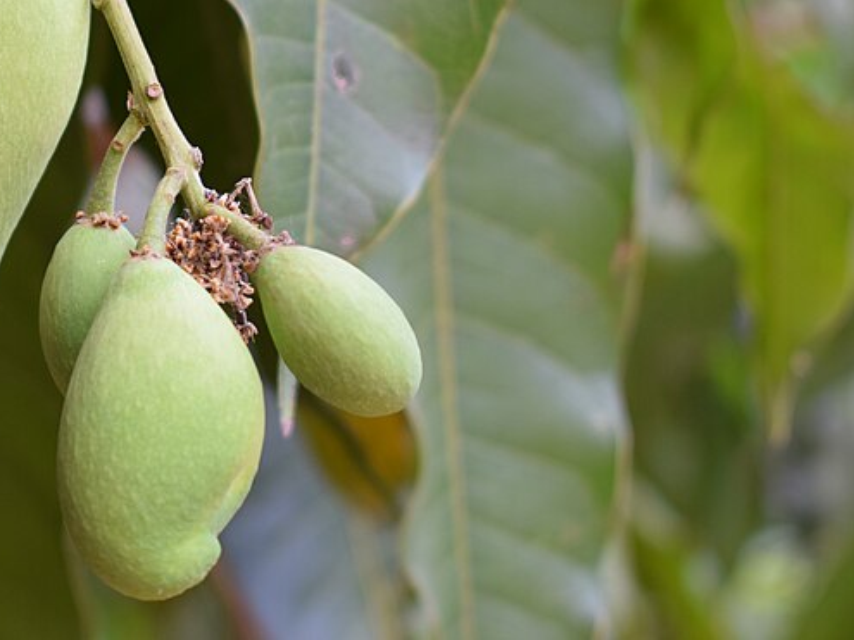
<question>Distance of the brown dried panicle at (216, 264) from the lens?</question>
<answer>I'd say 44.3cm.</answer>
